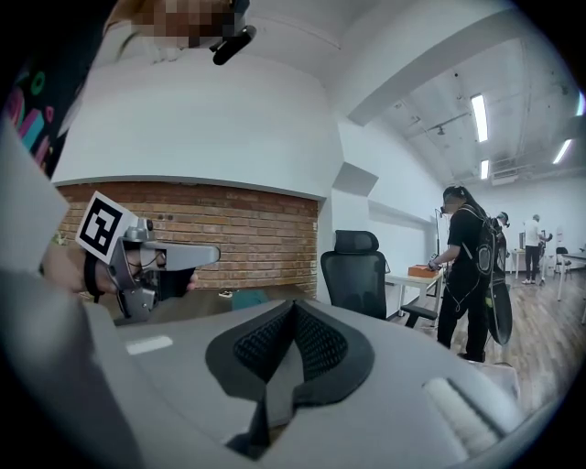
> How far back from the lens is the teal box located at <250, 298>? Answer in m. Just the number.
0.544
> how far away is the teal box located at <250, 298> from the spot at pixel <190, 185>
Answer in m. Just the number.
0.795
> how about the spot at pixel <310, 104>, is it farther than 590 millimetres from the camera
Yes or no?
Yes
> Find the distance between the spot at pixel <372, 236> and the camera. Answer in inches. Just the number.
36.2
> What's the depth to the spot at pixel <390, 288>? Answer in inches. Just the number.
57.7
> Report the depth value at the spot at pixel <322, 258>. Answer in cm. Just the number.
83.3
